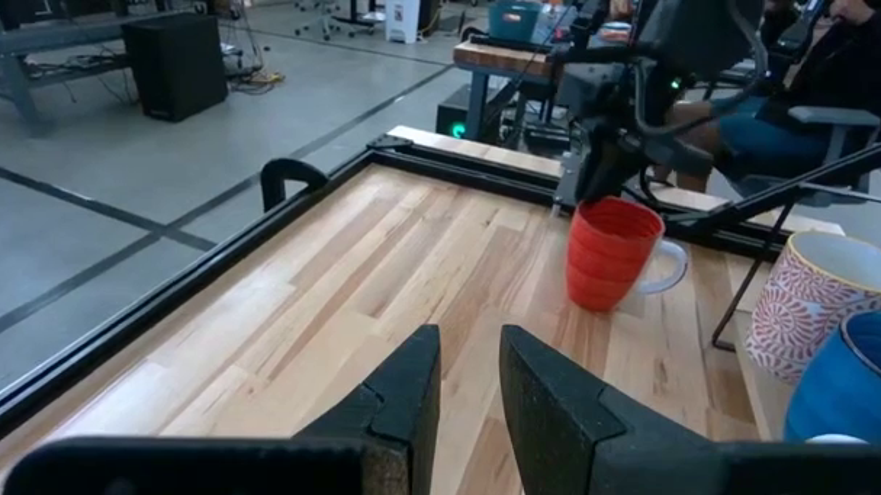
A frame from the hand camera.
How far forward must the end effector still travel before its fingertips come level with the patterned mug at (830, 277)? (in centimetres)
21.4 cm ahead.
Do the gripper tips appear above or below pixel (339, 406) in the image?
In the image, the gripper tips are above pixel (339, 406).
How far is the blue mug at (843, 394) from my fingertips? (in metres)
About 0.302 m from the blue mug at (843, 394).
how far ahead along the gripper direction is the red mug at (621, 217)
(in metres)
About 0.388 m.
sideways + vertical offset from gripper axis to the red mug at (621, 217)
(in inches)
The gripper should go 7.4 in right and 2.6 in down.
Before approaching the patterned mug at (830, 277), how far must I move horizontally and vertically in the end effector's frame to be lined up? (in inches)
Shift 10.8 in right and 2.6 in down.
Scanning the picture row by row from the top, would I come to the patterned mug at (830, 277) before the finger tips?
Yes.
